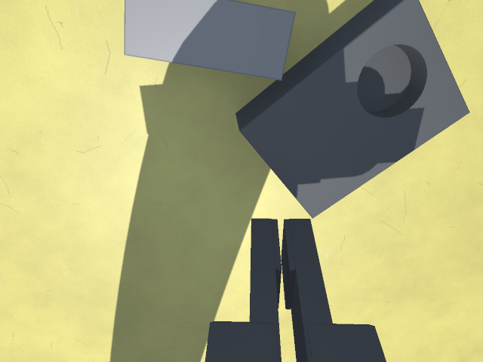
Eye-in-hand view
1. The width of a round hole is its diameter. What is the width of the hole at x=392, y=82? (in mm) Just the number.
31
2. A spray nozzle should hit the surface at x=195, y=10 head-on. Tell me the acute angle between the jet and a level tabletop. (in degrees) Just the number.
90
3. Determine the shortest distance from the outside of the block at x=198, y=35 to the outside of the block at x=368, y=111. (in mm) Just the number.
6
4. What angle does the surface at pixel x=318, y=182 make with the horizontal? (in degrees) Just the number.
0
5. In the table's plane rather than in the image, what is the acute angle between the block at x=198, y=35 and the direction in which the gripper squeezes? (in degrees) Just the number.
10
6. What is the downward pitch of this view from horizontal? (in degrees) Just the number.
65
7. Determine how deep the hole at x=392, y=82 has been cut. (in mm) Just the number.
13
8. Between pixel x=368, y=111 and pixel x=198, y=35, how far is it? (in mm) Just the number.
89
